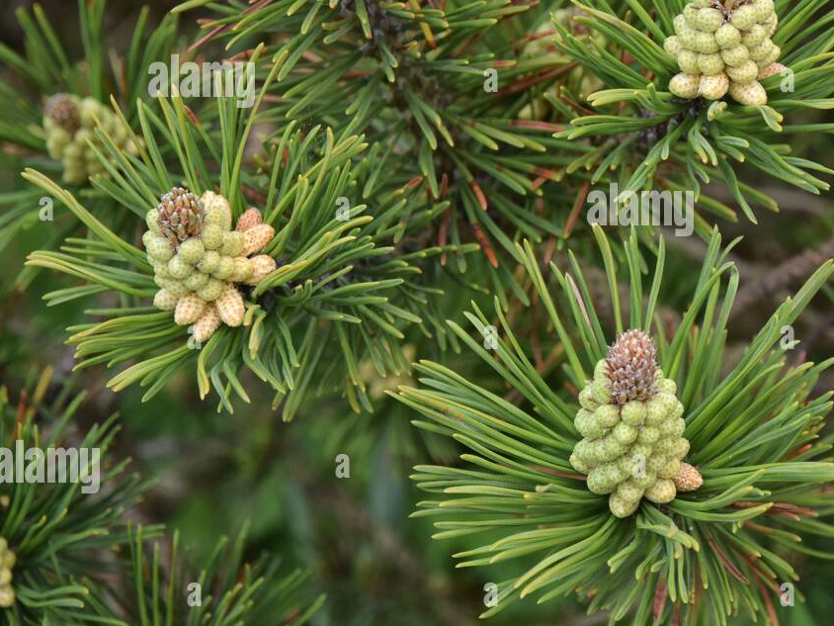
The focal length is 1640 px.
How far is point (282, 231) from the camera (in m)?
0.34
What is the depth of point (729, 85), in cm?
33.6
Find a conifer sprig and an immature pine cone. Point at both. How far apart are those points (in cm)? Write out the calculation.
Conifer sprig: at (720, 432), depth ≈ 33.9 cm
Immature pine cone: at (631, 429), depth ≈ 32.2 cm
Offset across the image ≈ 1.8 cm
Depth offset = 33.9 - 32.2 = 1.7 cm
Total distance = sqrt(offset across the image^2 + depth offset^2) = sqrt(1.8^2 + 1.7^2) = 2.5 cm
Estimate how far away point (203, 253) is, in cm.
32.5
